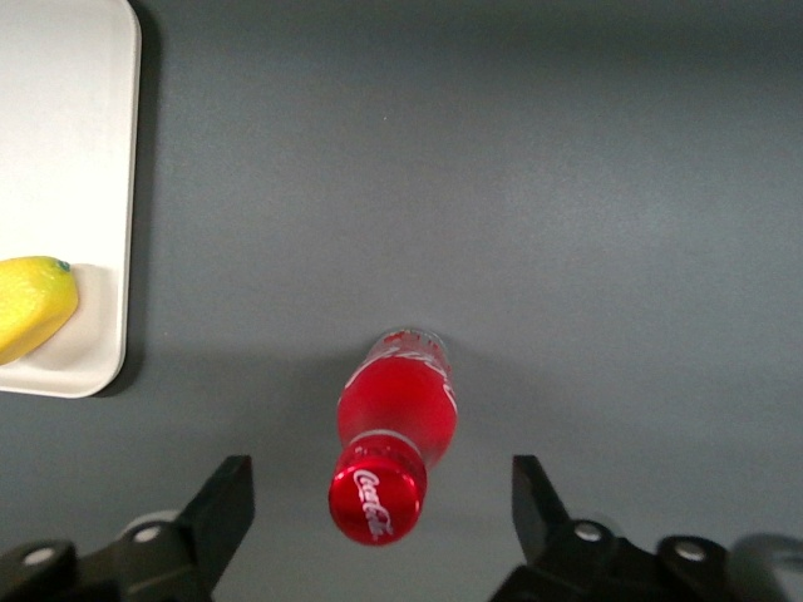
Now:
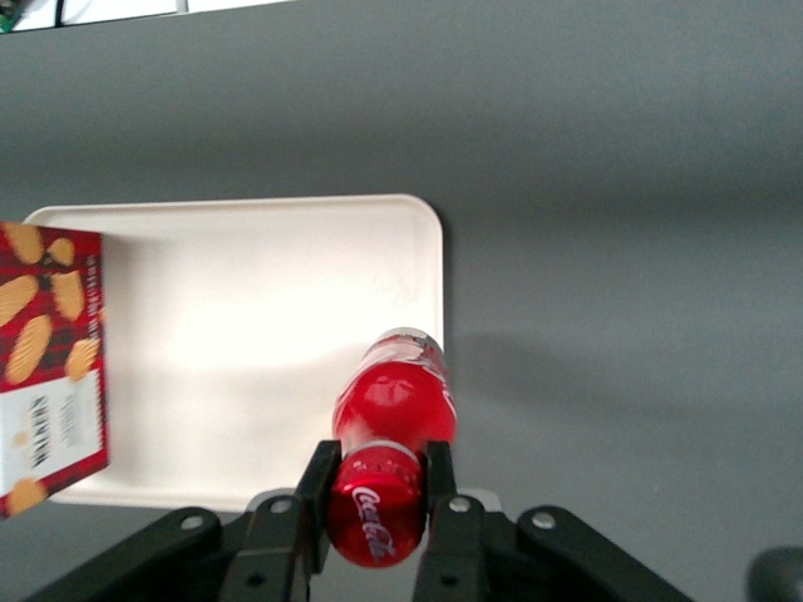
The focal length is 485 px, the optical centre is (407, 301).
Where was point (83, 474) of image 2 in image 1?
out of view
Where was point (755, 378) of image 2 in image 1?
[512, 260]
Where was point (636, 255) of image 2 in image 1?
[384, 91]
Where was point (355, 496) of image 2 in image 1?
moved
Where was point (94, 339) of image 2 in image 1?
out of view
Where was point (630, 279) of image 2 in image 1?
[374, 121]
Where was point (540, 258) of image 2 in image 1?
[266, 84]
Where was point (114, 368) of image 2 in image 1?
out of view
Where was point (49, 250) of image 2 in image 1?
out of view
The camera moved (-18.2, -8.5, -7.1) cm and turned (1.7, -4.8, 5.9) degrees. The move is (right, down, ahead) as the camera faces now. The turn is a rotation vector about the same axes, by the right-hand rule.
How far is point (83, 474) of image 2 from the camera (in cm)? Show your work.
Match in image 1: out of view, so can't triangulate
Estimated depth ~ 40.7 cm
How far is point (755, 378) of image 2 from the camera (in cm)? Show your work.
Match in image 1: (512, 260)
Lens distortion: small
Corrected for the turn = (512, 260) rotated by (-1.7, 4.8, -5.9) degrees = (551, 261)
Parallax in x = 551 - 755 = -204 px
Pixels from centre = 551 - 407 = 144 px
Depth = (focal length * move right - pixels from centre * move ahead) / parallax = (485 * (-18.2) - 144 * (-7.1)) / (-204) = (-8827 - (-1022.4)) / (-204) = -7804.6 / (-204) = 38.3 cm
